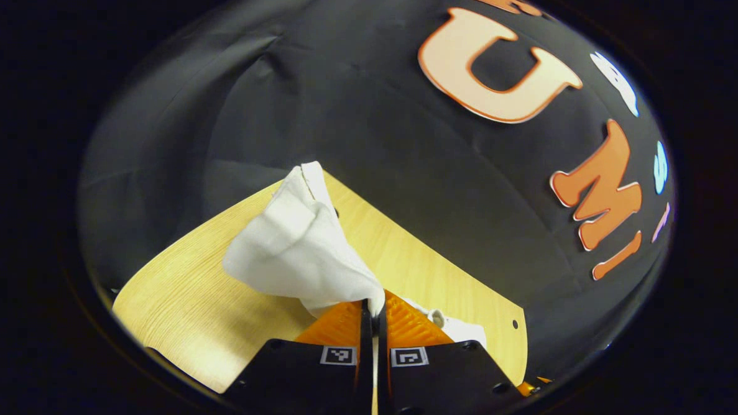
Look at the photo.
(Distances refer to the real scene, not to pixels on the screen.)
Straight-line distance, the spot at <430, 230> to the spot at <500, 120>: 0.390 metres.
Straight-line distance, the spot at <449, 128> to the spot at <467, 121>: 0.046 metres.
Straight-line distance, the spot at <508, 87> to the spot at <489, 75>: 0.051 metres.
Along the camera's viewing axis, the spot at <449, 128> is 0.379 metres out.
The camera sees the spot at <508, 87> at a depth of 0.264 metres.
